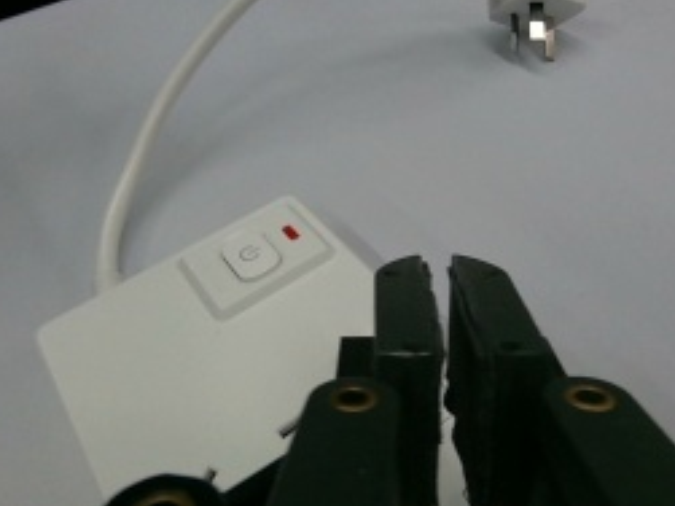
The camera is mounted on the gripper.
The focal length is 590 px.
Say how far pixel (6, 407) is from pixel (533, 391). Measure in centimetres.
About 16.4 centimetres.
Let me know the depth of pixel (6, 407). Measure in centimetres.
About 17.7 centimetres.
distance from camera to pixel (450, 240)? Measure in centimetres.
About 19.9 centimetres.
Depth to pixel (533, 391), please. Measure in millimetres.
About 71 millimetres.
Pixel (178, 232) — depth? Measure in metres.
About 0.218 metres.
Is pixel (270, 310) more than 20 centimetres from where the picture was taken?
Nope.
